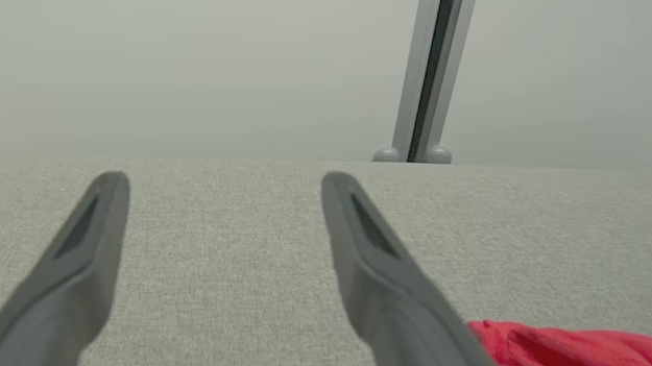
### How far into the scene is the spot at (469, 246), counting from the camera, in centimetres?
approximately 35.9 centimetres

### distance from the spot at (244, 307) to the spot at (280, 208), in centimetres?
approximately 11.2 centimetres

### Which is farther away in this picture, the spot at (651, 213) or the spot at (244, 307)?
the spot at (651, 213)

